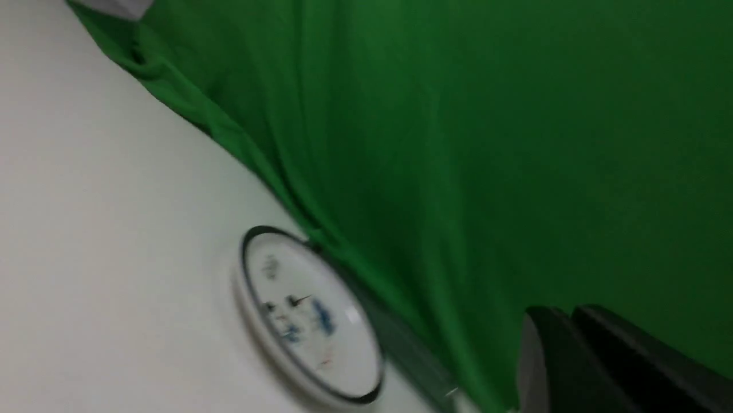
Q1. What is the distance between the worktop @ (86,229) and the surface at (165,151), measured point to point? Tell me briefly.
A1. Around 193 millimeters.

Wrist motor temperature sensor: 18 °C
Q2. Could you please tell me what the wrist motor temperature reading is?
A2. 18 °C

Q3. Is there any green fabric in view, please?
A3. Yes, there is green fabric in view.

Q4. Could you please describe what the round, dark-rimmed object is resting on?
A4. The round, dark-rimmed object is on a white surface.

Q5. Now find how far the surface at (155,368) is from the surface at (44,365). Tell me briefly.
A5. About 69 millimeters, straight-line.

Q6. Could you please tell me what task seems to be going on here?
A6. The gripper may be about to handle one of the items on the white surface, though the exact task isn't clear.

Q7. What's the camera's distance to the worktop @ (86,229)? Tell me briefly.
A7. 351 millimeters from the camera.

